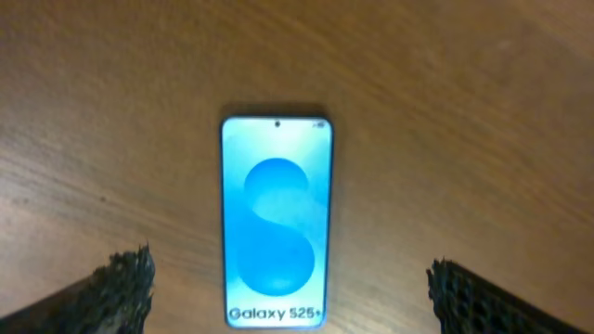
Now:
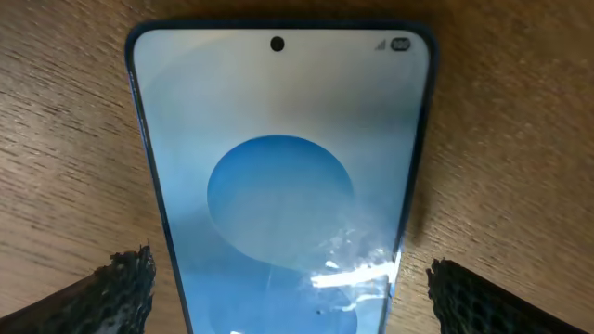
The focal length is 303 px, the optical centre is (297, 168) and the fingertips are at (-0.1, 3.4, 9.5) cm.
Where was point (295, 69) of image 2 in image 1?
[284, 133]
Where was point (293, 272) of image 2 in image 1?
[283, 229]
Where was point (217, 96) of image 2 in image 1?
[254, 144]
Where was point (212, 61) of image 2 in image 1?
[253, 131]
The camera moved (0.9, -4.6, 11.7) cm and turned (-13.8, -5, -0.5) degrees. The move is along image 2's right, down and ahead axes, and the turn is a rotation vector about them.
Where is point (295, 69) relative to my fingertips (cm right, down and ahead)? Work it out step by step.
Match in image 1: (284, 133)
Lens distortion: small, but the shift is too small to rely on once the turn is undone
Depth ≈ 7.6 cm
Right of the camera = (x - centre x) * depth / focal length = (295 - 297) * 7.6 / 303 = -0.1 cm
Down from the camera = (y - centre y) * depth / focal length = (69 - 168) * 7.6 / 303 = -2.5 cm
From the fingertips = (right, down, depth) - fingertips = (-0.1, -2.5, 7.6) - (-0.1, 3.4, 9.5) = (0.0, -5.9, -1.9) cm
Is that point where the fingertips would close? no
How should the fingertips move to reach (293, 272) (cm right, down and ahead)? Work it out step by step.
Match in image 1: (283, 229)
Lens distortion: small
Without the rotation = (283, 229) rotated by (13.8, 5, 0.5) degrees = (309, 155)
Shift in y = 155 - 272 = -117 px
Pixels from centre = 155 - 168 = -13 px
Depth = (focal length * move down - pixels from centre * move ahead) / shift = (303 * (-4.6) - (-13) * 11.7) / (-117) = (-1393.8 - (-152.1)) / (-117) = -1241.7 / (-117) = 10.6 cm
Right of the camera = (x - centre x) * depth / focal length = (293 - 297) * 10.6 / 303 = -0.1 cm
Down from the camera = (y - centre y) * depth / focal length = (272 - 168) * 10.6 / 303 = 3.6 cm
From the fingertips = (right, down, depth) - fingertips = (-0.1, 3.6, 10.6) - (-0.1, 3.4, 9.5) = (0.0, 0.2, 1.1) cm
Is that point where the fingertips would close? maybe
